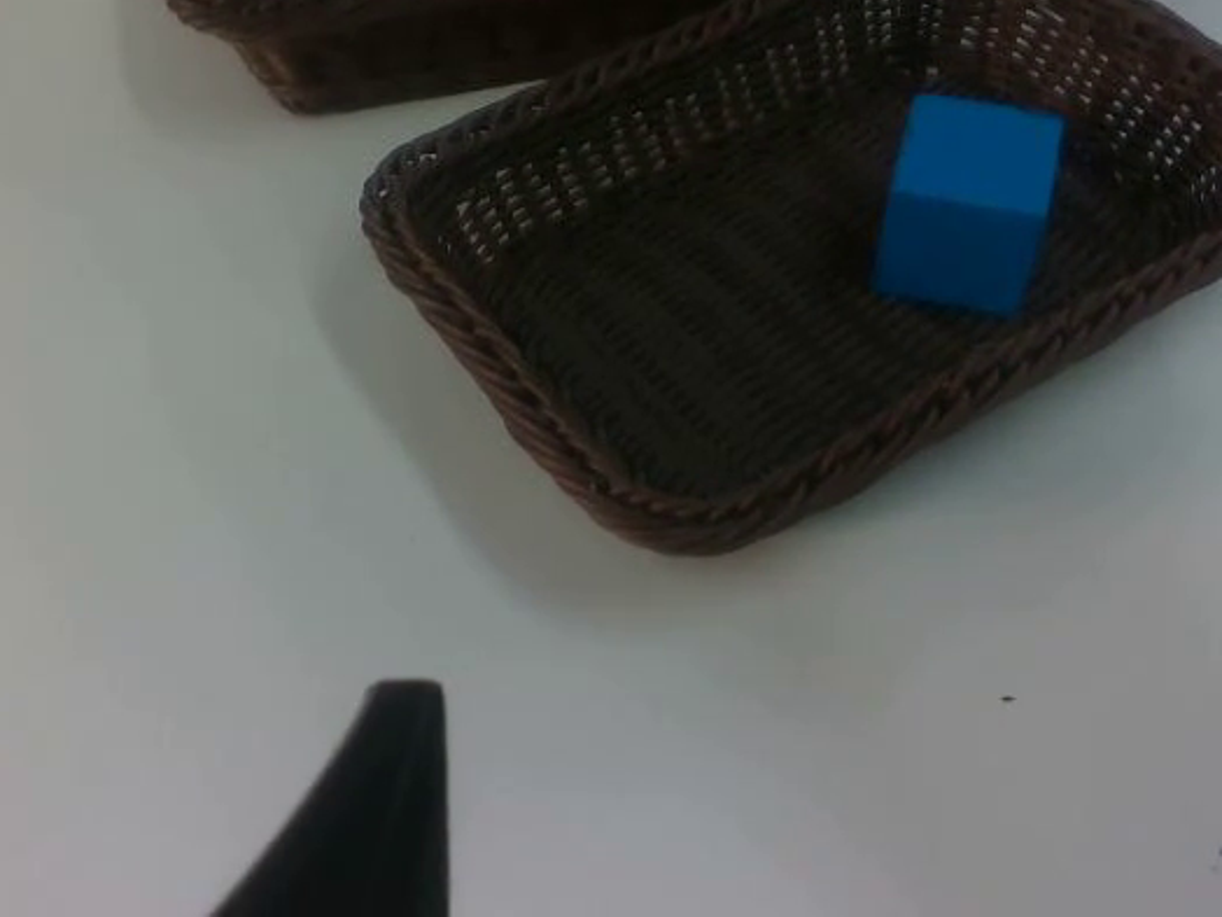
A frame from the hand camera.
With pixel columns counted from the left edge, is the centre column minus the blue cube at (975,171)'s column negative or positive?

negative

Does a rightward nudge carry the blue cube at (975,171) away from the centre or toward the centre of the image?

away from the centre

